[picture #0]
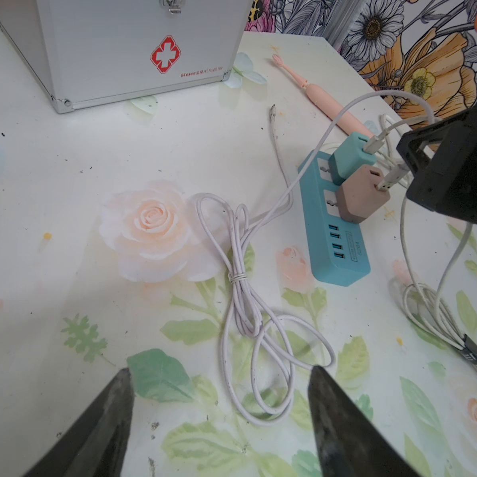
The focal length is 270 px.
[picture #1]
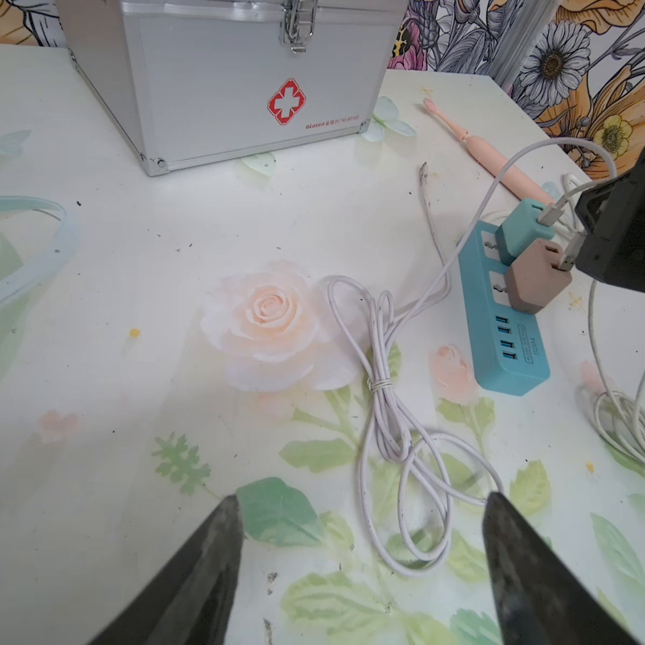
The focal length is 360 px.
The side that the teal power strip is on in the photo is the right.
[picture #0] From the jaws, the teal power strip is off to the right as seen in the photo.
